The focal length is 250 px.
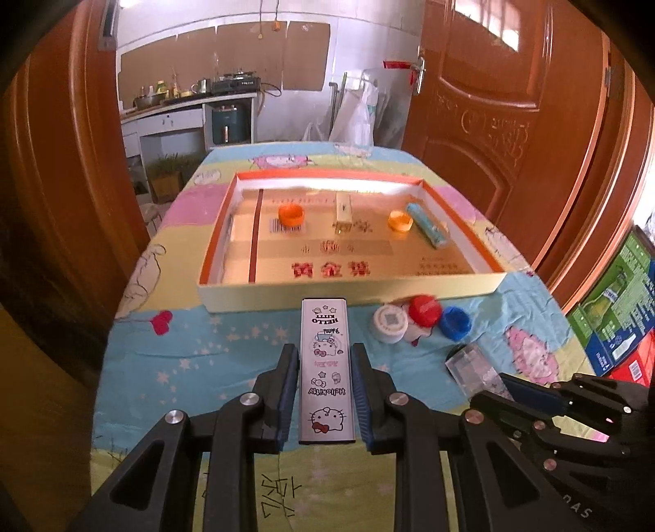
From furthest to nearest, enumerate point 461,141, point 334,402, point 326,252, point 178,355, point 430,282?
point 461,141
point 326,252
point 430,282
point 178,355
point 334,402

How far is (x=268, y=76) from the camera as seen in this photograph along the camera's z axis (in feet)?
4.630

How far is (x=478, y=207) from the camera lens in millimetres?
666

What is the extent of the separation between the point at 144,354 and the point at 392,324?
20.0cm

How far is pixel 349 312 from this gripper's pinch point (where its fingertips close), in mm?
82

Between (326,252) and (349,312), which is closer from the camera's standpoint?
(349,312)

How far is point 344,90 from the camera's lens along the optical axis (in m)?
1.589

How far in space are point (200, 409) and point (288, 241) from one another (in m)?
0.184

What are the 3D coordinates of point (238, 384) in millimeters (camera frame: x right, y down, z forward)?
(-60, 67, 156)

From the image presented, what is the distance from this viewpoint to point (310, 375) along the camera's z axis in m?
0.112

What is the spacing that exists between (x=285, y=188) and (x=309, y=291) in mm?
223

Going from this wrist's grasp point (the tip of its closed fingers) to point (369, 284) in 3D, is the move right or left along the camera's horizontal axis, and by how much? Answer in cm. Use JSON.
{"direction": "right", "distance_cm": 3.5}

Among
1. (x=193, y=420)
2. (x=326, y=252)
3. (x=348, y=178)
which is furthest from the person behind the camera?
(x=348, y=178)

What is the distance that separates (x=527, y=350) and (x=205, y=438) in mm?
280

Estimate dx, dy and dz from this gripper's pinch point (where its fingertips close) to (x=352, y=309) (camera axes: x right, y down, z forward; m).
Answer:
(0.023, -0.015, 0.081)

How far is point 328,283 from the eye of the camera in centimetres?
18.8

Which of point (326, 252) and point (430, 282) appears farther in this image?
point (326, 252)

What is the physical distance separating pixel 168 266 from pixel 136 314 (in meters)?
0.063

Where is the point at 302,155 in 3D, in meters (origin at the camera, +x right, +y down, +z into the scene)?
(-0.049, -0.282, 0.489)

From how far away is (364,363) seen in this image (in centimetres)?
10.3

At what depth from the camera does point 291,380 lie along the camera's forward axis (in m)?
0.097

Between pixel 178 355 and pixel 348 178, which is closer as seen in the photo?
pixel 178 355

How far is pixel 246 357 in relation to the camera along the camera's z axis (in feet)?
0.561

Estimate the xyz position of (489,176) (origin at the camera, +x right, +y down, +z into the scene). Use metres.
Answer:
(0.498, -0.333, 0.591)

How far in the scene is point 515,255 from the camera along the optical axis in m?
0.315

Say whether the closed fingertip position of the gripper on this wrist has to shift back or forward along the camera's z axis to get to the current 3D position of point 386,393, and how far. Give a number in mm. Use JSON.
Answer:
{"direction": "back", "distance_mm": 46}

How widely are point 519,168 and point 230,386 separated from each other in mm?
773
